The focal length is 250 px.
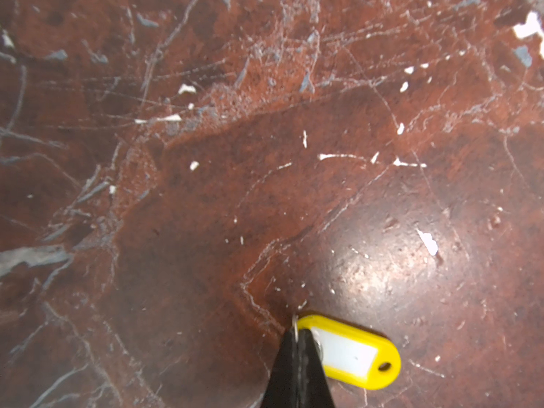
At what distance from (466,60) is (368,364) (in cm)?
12.0

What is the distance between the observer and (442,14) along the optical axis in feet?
0.29

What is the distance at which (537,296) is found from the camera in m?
0.10

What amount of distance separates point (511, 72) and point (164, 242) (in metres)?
0.15

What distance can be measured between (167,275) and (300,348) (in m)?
0.06

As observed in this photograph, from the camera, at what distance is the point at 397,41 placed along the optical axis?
0.09 metres

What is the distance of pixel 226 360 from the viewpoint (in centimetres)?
10.4

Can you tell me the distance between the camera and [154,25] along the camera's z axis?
0.303 feet

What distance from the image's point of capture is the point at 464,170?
93 millimetres

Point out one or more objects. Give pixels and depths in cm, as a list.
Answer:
- keys (349, 352): 9.8 cm

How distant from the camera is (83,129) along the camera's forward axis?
0.10 m

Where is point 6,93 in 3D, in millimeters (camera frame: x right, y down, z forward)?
(-91, -36, 96)

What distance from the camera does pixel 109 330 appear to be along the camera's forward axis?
0.341ft

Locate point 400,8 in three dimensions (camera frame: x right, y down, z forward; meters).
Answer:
(0.049, -0.069, 0.088)

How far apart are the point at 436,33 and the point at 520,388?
150 millimetres
